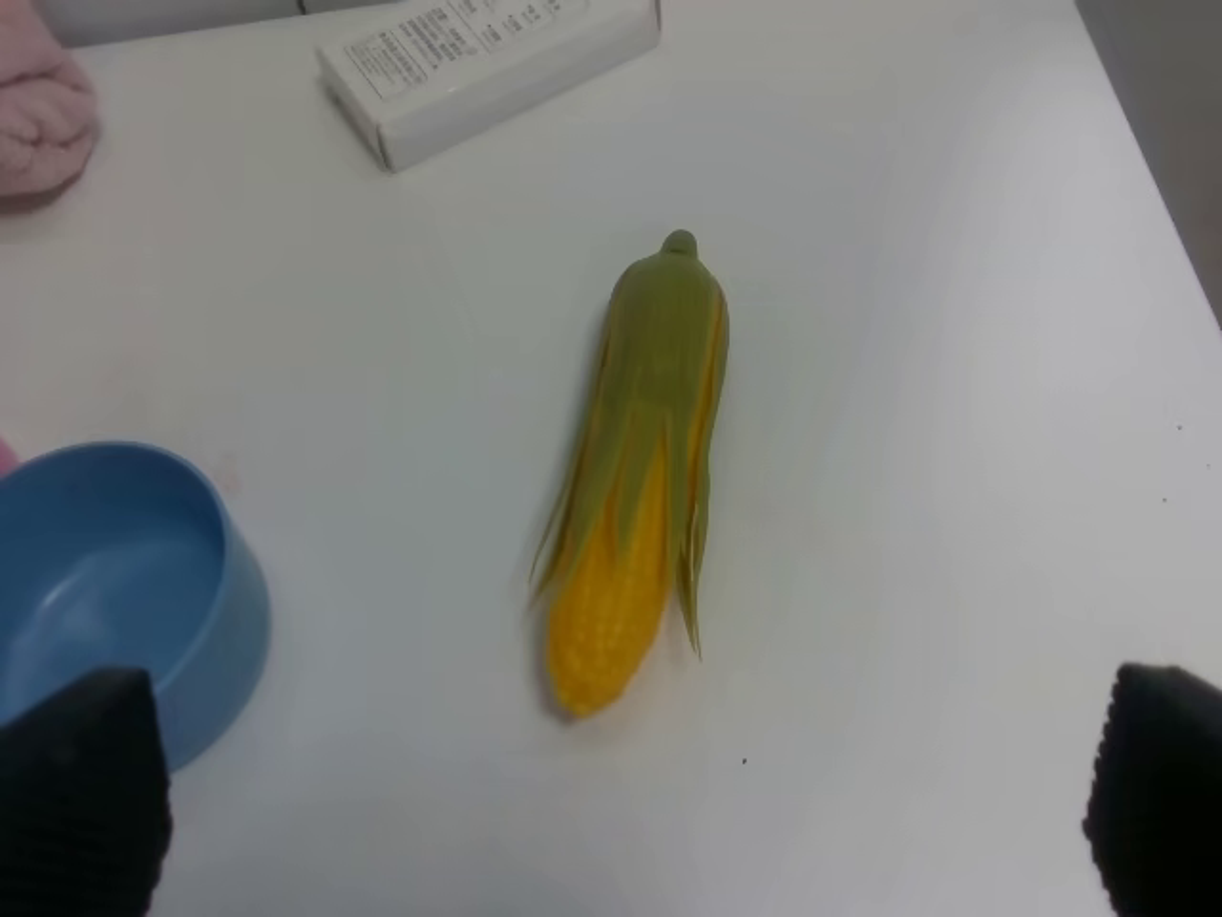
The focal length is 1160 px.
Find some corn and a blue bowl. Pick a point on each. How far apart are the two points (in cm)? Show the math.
Corn: pixel (631, 511), depth ≈ 38.3 cm
Blue bowl: pixel (128, 568), depth ≈ 43.5 cm
Gap across the image ≈ 18.7 cm
Depth gap = 43.5 - 38.3 = 5.2 cm
Distance = sqrt(gap across the image^2 + depth gap^2) = sqrt(18.7^2 + 5.2^2) = 19.4 cm
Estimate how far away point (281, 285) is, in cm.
52.0
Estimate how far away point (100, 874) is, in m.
0.106
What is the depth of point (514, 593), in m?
0.419
